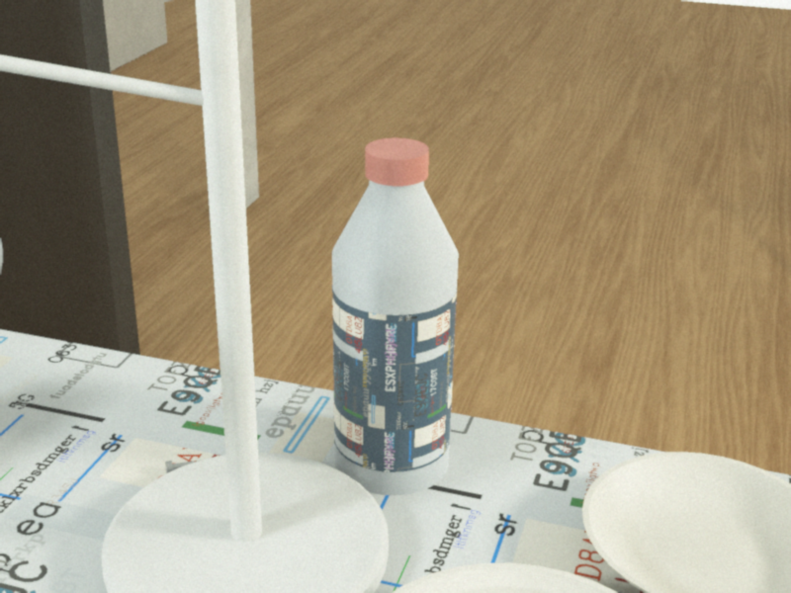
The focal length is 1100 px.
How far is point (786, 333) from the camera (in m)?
1.980
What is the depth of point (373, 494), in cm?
57.5
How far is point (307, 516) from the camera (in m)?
0.536
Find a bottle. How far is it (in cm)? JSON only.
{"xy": [394, 328], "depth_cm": 52.8}
